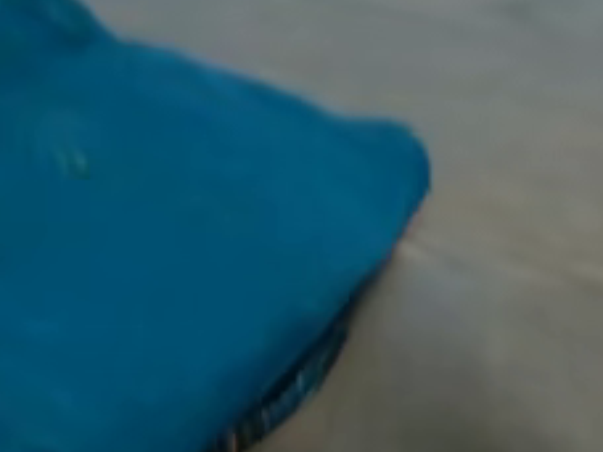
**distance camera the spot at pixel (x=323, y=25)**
Roughly 61.6 cm.

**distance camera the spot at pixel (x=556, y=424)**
Roughly 38.9 cm.

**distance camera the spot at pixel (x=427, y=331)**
Roughly 43.1 cm.

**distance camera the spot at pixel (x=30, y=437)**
Roughly 29.9 cm.

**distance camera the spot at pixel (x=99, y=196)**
Roughly 37.1 cm.

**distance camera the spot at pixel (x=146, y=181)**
Roughly 39.1 cm.

